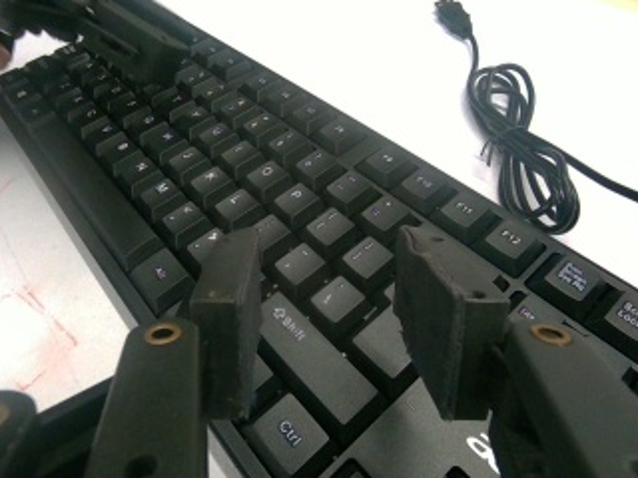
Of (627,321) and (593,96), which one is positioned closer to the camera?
(627,321)

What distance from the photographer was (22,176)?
0.701ft

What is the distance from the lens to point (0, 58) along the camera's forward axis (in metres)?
0.18

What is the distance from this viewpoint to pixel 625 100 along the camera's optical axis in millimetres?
241

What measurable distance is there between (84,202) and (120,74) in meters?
0.10

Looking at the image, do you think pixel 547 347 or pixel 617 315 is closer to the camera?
pixel 547 347

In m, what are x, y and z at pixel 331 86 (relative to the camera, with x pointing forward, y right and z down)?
(0.255, 0.007, -0.090)

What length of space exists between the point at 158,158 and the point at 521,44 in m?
0.23

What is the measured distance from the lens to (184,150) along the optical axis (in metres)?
0.19

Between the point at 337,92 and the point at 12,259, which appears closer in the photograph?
the point at 12,259

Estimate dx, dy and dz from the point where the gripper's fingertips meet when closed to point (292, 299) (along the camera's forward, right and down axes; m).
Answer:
(0.034, -0.011, 0.014)

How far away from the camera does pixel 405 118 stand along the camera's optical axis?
0.771 feet

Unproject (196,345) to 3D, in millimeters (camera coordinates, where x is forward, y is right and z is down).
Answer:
(66, -19, 17)

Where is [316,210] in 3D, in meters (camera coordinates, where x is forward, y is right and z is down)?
(0.167, -0.001, -0.011)

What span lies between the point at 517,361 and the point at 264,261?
0.333ft

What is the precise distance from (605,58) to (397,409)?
0.26m

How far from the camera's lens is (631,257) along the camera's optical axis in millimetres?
176

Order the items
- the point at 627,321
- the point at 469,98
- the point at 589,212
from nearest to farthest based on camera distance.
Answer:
the point at 627,321 < the point at 589,212 < the point at 469,98

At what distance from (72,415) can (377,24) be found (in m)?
0.31

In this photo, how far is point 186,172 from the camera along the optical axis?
181 mm

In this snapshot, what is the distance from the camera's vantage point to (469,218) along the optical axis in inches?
6.24

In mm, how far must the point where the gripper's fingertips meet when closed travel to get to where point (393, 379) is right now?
41

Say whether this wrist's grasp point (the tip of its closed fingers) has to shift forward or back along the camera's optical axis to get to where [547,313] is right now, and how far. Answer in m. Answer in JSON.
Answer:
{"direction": "forward", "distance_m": 0.023}

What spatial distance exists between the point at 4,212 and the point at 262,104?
0.14 meters

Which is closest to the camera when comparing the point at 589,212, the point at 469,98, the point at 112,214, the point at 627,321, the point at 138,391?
the point at 138,391

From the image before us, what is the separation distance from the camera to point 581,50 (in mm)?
274

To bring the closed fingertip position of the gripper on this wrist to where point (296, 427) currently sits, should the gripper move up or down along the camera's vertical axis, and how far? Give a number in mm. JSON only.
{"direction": "down", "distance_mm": 45}
